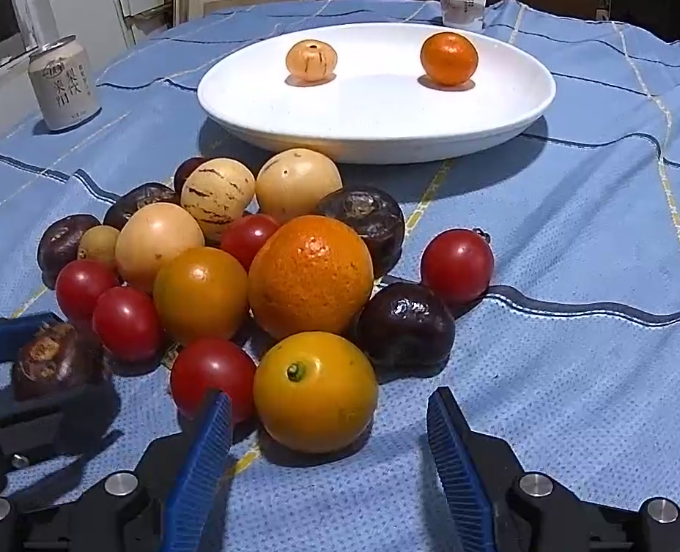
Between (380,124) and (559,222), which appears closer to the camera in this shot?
(559,222)

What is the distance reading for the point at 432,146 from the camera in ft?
0.713

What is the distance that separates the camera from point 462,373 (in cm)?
15.2

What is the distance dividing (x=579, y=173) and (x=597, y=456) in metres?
0.178

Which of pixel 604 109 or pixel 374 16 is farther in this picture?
pixel 374 16

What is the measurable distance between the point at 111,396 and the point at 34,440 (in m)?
0.035

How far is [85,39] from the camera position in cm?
120.3

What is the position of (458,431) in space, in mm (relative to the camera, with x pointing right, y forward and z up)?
(27, 96, -35)

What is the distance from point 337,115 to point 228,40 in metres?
0.353

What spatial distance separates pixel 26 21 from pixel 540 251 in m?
1.608

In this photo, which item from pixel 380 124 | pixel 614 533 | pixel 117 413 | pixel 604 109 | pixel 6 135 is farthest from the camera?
pixel 6 135

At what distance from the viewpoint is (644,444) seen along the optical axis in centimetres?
11.8

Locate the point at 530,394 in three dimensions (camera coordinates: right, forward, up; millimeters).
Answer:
(65, 142, -40)

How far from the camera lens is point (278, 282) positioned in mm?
147

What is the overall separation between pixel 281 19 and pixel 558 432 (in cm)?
66.1

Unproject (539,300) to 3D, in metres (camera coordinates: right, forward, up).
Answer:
(0.082, 0.173, -0.010)

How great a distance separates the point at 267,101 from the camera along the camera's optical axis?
327mm

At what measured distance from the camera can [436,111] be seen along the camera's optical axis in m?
0.295

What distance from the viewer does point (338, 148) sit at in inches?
8.67

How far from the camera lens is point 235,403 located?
5.19 inches

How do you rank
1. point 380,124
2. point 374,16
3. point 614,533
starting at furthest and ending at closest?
point 374,16 > point 380,124 > point 614,533

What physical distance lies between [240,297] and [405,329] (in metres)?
0.060
